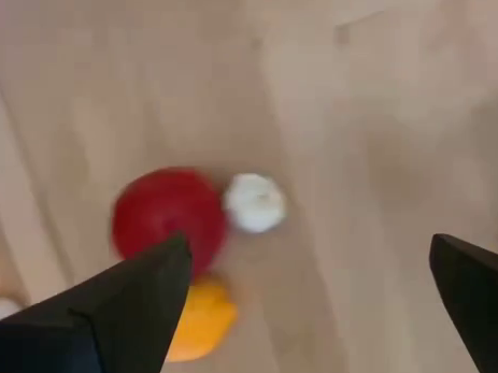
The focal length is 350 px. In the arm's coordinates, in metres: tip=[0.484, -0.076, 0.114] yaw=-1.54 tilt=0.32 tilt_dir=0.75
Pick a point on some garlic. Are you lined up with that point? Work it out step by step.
Garlic: pixel (255, 203)
Where the gripper would land: (338, 196)
Offset right in the image ≈ -0.045 m
Offset up in the image ≈ -0.002 m
Image right, in the arm's axes = (cos(yaw), sin(yaw)) = (cos(-1.54), sin(-1.54)) = (0.031, -1.000)
Image up, in the arm's axes = (-sin(yaw), cos(yaw)) = (1.000, 0.031)
Move = offset right × image right + offset up × image up = -0.045 × (0.031, -1.000) + (-0.002) × (1.000, 0.031) = (-0.003, 0.045) m
Target = tip + move = (0.484, -0.076) + (-0.003, 0.045) = (0.481, -0.031) m
Distance to move = √((-0.003)² + 0.045²) = 0.045 m
Lined up (within 0.02 m)? 0.045 ≥ 0.02, so no
